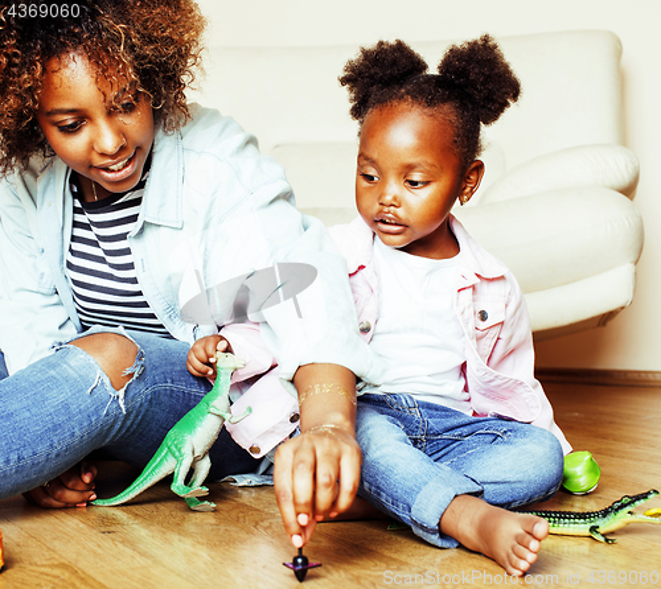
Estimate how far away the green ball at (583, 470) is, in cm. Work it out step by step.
Endpoints: (581, 450), (581, 494)
True size ≈ 6.6 cm
Size in pixels = 494 - 450 = 44 px
Focal length ≈ 720 px
Distance from the camera = focal length · true size / size in pixels = 720 · 6.6 / 44 = 108.0 cm
